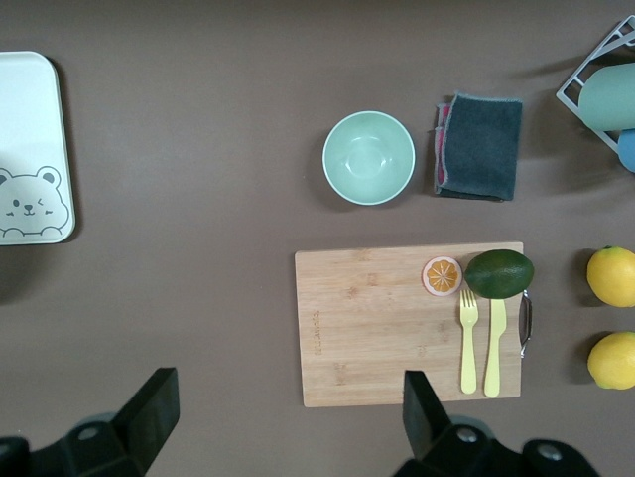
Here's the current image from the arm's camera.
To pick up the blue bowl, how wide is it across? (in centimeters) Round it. Roughly 12 cm.
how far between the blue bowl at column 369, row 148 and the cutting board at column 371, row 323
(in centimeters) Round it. It comes to 25 cm.
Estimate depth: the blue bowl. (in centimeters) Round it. Maybe 53 cm.
